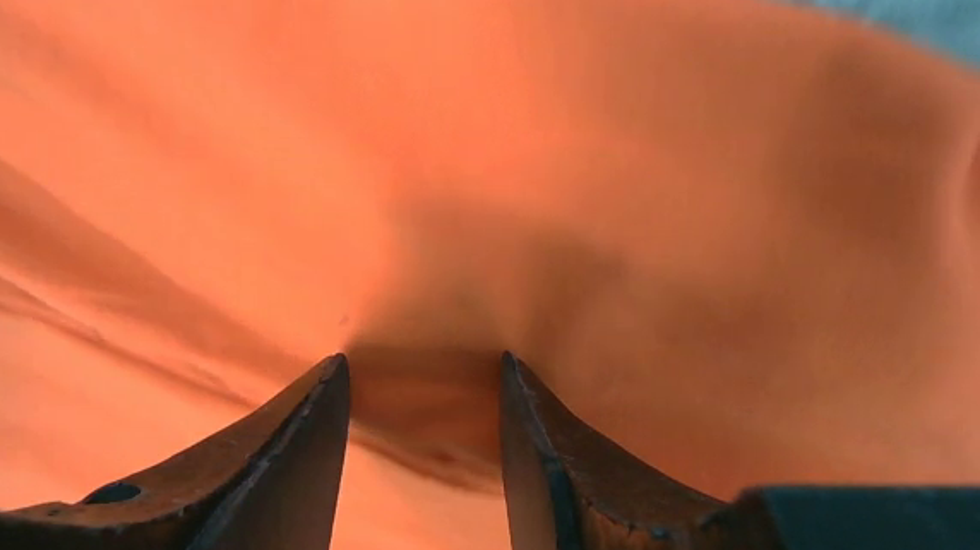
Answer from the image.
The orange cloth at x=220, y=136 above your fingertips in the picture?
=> Yes
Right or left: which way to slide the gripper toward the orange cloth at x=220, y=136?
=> Left
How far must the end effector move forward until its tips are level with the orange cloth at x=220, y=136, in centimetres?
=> About 2.9 centimetres
